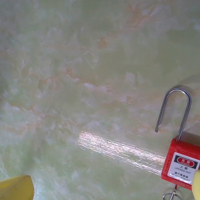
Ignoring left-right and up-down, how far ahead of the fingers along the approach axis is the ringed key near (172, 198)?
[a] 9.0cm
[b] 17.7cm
a
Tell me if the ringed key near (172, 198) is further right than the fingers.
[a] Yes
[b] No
a
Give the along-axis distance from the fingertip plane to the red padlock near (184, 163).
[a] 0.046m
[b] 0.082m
b
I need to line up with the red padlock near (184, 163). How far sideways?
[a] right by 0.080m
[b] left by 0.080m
a
